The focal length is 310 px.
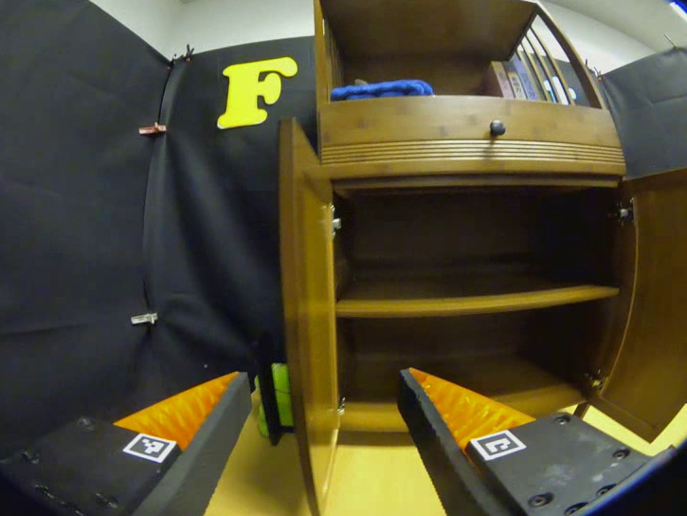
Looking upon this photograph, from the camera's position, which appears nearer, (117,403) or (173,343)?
(117,403)

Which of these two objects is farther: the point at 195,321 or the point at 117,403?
the point at 195,321

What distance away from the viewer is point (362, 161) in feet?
1.443

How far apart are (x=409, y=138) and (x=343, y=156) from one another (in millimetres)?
109

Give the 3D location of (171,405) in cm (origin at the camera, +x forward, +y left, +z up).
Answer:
(9.9, 7.0, -7.3)

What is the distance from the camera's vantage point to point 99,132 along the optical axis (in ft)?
1.950

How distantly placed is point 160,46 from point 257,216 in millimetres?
1125

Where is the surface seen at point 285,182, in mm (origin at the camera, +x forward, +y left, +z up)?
(181, 36, 53)

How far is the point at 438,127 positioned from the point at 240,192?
2.191ft

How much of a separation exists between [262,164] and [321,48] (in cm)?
48.6

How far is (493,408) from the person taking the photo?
0.318ft

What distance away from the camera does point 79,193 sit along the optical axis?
56.4 centimetres

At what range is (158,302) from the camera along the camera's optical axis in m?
0.877

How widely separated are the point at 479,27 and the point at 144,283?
4.535ft

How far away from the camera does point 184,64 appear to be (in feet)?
2.766

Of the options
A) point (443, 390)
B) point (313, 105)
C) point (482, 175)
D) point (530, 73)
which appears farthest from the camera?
point (313, 105)

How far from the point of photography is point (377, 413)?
58.6cm

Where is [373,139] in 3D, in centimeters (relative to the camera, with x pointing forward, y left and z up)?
(43.4, -5.0, 20.6)

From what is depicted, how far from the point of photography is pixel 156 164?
842 mm

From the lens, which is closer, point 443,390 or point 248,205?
point 443,390

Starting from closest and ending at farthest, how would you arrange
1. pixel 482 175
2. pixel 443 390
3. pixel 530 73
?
1. pixel 443 390
2. pixel 482 175
3. pixel 530 73

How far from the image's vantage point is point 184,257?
2.976 ft

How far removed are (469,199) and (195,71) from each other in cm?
110.7
